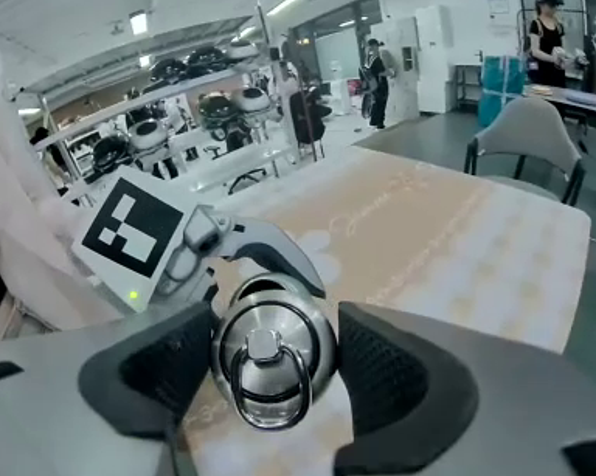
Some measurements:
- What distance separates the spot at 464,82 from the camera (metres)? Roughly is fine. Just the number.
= 2.79
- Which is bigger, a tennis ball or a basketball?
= A basketball is bigger than a tennis ball.
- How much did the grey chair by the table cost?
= I can't tell the chair's price from a photo.
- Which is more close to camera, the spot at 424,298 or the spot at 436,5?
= spot at 424,298
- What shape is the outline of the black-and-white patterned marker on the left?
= Square
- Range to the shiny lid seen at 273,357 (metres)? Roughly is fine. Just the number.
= 0.09
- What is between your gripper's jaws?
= A shiny metal object with a ring on top
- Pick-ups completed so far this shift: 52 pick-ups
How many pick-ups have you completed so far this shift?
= 52 pick-ups
